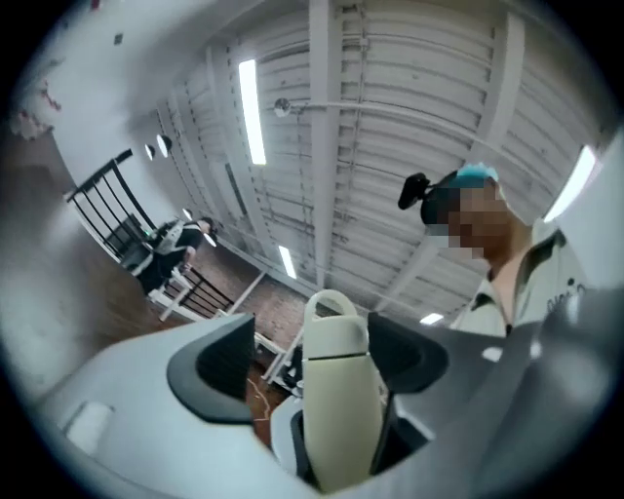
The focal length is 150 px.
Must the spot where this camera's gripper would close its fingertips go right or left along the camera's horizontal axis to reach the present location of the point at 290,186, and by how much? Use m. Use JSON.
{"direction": "left", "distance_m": 0.396}

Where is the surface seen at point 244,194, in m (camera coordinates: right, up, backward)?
(-1.362, 0.986, -2.663)

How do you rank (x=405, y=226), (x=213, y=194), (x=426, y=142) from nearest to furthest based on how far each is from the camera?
1. (x=426, y=142)
2. (x=405, y=226)
3. (x=213, y=194)

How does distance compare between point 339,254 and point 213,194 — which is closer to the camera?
point 339,254

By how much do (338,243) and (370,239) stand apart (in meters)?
0.621

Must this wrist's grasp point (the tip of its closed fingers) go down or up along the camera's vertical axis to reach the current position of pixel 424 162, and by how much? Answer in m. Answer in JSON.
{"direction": "up", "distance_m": 0.893}

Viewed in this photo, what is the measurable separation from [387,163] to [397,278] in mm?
1877

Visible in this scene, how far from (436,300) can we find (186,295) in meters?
5.038

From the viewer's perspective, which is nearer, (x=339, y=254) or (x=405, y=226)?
(x=405, y=226)

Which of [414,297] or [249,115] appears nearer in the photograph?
[249,115]

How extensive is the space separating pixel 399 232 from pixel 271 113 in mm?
2392

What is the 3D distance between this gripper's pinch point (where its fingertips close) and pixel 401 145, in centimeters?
175.4

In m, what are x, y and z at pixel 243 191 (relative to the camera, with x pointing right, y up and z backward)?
(-1.364, 1.030, -2.616)

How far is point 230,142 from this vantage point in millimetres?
1954

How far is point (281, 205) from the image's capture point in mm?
2760

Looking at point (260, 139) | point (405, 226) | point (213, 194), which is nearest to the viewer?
point (260, 139)

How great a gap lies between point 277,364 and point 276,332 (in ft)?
2.802

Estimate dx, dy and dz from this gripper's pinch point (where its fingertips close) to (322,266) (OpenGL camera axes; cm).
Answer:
(16.5, -38.6, -277.2)

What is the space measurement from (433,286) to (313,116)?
3.036 metres

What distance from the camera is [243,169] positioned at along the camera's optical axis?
239.3cm

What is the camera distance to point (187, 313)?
7.781 feet

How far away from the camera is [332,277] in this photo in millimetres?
3539

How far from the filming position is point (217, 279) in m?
4.033

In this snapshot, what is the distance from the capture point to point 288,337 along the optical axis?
3223 mm

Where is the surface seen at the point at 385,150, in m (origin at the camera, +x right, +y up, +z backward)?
(0.763, 0.996, -1.315)

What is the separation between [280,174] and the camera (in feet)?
7.359

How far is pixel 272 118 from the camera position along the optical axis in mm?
1594
